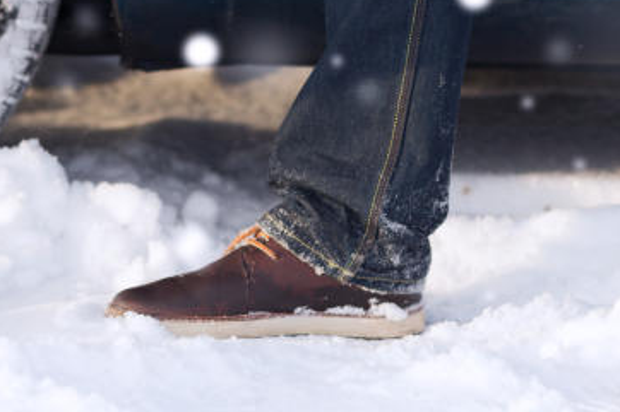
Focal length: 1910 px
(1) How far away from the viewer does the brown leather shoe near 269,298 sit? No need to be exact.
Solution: Approx. 1.8 m
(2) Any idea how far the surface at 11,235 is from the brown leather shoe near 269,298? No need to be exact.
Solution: Approx. 0.3 m
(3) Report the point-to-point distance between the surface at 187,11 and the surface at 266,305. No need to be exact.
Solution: Approx. 0.4 m
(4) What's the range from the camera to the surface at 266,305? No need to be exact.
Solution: Approx. 1.8 m
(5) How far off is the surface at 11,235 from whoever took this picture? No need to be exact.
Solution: Approx. 1.9 m
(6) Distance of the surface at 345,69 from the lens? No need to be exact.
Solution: Approx. 1.8 m
